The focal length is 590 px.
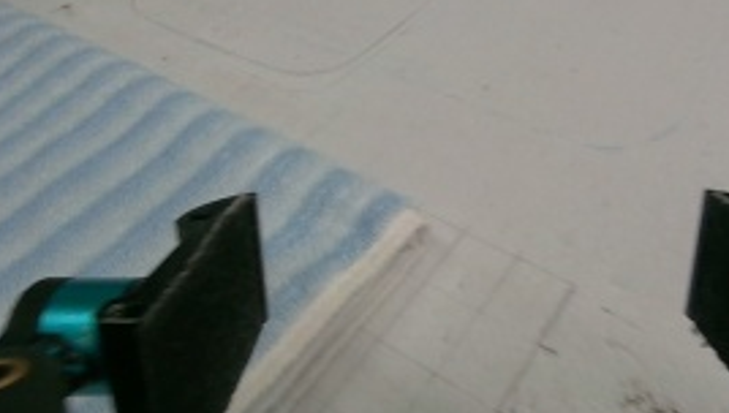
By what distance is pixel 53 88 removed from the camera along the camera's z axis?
0.266m

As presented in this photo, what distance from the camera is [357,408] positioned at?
159 mm

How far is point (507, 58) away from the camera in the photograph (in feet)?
0.847

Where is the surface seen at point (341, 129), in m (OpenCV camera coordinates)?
(-0.009, -0.031, 0.235)

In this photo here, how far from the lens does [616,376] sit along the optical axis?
0.156m

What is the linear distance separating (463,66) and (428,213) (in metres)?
0.087

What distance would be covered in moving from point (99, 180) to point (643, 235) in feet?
0.628

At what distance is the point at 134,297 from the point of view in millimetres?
74

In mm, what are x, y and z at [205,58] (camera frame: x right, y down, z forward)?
(-72, -68, 277)

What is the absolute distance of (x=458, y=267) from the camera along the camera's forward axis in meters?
0.186

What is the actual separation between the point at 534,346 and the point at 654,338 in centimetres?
3.4

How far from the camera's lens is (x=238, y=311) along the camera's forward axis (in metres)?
0.093

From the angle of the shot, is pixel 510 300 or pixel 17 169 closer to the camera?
pixel 510 300

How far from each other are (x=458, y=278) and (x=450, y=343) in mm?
23

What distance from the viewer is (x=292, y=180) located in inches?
8.50

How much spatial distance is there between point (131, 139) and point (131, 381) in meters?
0.184

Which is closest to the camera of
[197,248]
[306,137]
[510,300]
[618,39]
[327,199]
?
[197,248]

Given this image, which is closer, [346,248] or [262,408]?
[262,408]

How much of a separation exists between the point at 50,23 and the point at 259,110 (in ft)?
0.465

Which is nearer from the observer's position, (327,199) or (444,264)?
(444,264)

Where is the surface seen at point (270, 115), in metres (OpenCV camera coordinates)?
(-0.038, -0.037, 0.244)

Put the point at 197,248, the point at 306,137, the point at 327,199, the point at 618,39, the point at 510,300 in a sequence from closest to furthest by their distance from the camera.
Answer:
the point at 197,248
the point at 510,300
the point at 327,199
the point at 306,137
the point at 618,39

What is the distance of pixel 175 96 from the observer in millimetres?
252
